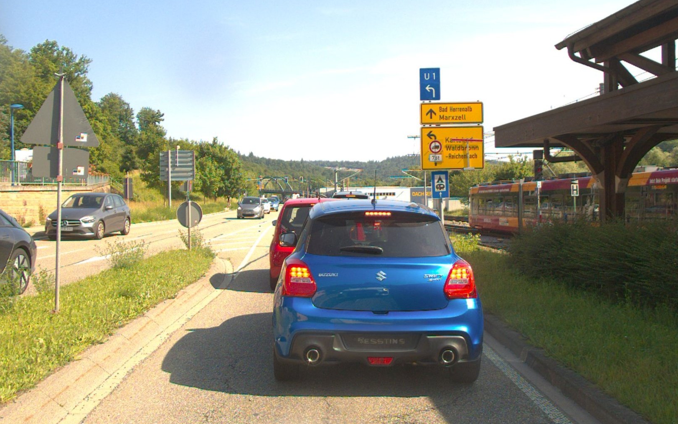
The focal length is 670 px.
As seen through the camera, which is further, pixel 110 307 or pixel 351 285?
pixel 110 307

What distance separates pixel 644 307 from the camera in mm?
8232

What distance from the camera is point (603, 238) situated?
9.38 metres

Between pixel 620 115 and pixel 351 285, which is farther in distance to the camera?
pixel 620 115

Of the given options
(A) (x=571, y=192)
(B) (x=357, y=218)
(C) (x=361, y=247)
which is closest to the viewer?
(B) (x=357, y=218)

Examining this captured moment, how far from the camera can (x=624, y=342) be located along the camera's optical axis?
233 inches

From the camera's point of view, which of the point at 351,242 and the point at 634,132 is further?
the point at 634,132

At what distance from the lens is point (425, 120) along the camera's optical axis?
19292mm

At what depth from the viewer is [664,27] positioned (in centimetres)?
1114

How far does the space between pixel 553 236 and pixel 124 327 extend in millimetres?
7097

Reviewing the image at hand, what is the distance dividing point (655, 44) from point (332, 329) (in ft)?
31.1

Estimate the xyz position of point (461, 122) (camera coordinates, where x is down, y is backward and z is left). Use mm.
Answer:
(-2441, -19303, -3496)

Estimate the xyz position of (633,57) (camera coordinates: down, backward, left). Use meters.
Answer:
(-2.68, -12.36, -5.34)

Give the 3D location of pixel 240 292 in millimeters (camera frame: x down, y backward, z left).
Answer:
(1228, -10830, 1588)

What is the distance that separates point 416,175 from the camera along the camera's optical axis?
19.4 meters

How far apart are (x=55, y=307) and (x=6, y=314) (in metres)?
0.53

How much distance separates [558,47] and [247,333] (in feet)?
29.5

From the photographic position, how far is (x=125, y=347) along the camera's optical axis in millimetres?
6476

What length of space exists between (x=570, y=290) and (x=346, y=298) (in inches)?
227

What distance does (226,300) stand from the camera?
999cm

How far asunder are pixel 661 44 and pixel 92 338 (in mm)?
10382

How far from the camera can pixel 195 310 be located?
9094 millimetres

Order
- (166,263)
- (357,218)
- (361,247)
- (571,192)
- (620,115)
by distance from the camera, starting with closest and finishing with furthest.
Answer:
(357,218)
(361,247)
(620,115)
(166,263)
(571,192)
